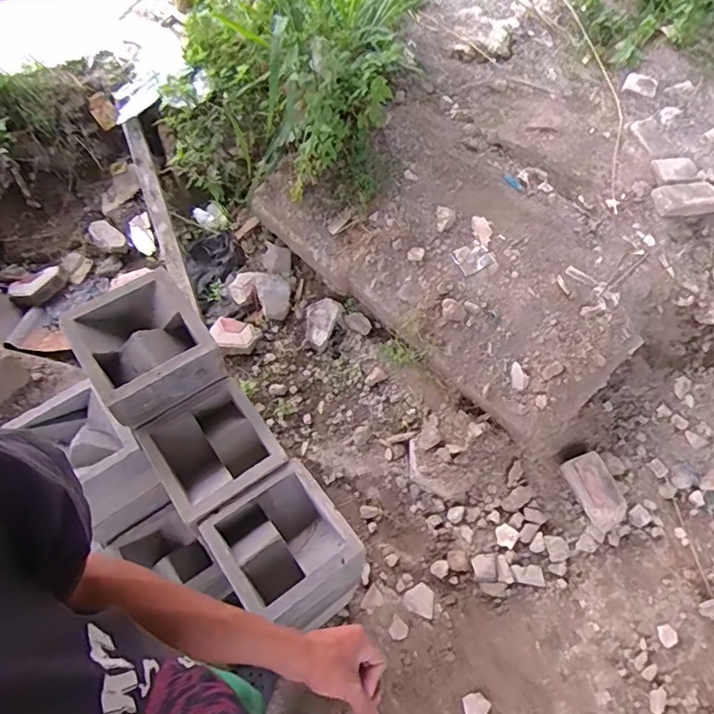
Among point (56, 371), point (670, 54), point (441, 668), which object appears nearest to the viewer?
point (441, 668)

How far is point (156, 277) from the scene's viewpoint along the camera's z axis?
922 mm

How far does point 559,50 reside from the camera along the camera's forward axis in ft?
6.857

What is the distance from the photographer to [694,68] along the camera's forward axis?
6.452 ft

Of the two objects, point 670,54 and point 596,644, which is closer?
point 596,644

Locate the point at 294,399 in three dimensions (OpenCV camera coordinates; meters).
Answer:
(-0.196, 0.134, 1.664)

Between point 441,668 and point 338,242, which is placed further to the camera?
point 338,242

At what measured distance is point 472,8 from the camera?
2111 mm

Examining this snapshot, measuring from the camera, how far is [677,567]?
145.6 cm

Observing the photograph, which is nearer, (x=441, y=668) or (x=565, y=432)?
(x=441, y=668)

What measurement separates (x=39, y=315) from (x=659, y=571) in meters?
1.990

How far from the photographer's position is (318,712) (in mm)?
1276

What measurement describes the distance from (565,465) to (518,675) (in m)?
0.569

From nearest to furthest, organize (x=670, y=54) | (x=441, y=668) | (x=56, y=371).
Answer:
1. (x=441, y=668)
2. (x=56, y=371)
3. (x=670, y=54)

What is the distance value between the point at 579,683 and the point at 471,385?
0.802 m

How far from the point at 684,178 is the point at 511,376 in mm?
952

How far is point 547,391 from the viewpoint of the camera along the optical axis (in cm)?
147.1

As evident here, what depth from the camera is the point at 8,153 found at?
1.596 meters

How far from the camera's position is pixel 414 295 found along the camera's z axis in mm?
1546

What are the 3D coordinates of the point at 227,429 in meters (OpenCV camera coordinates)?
(-0.233, 0.131, 0.953)

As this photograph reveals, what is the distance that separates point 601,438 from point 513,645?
0.644m

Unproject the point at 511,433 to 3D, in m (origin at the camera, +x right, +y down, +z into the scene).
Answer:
(0.440, 0.219, 1.510)

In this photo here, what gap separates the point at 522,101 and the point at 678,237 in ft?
2.436
